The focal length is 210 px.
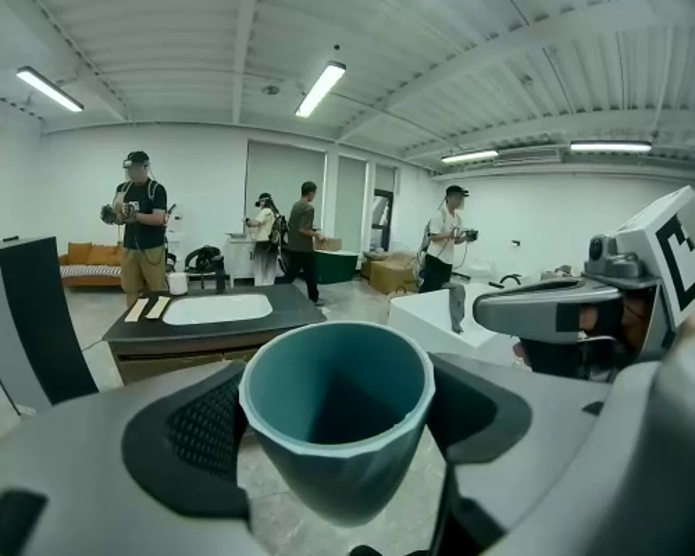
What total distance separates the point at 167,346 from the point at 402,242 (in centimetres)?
492.3

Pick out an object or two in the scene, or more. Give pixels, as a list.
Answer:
- teal cup (337, 394)

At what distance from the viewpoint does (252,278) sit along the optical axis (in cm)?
321.3

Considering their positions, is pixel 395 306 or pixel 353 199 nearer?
pixel 395 306

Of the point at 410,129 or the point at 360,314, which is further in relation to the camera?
the point at 410,129

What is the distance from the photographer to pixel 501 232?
12.657 ft

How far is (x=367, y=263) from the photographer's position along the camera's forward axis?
393.6cm

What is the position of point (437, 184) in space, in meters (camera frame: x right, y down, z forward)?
(2.409, -2.440, 5.050)

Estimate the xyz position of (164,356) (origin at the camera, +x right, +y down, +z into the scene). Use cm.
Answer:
(-55.3, 25.6, 49.5)

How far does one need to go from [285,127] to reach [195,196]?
72.28 inches

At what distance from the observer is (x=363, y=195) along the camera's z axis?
13.758 ft

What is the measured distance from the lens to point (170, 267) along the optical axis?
231.7 centimetres

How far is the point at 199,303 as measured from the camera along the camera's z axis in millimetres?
760

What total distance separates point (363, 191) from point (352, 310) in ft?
8.937

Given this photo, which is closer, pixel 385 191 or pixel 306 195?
pixel 306 195

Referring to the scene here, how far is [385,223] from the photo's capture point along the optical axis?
4.792 meters

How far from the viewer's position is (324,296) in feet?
9.807

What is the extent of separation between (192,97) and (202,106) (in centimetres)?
26.5
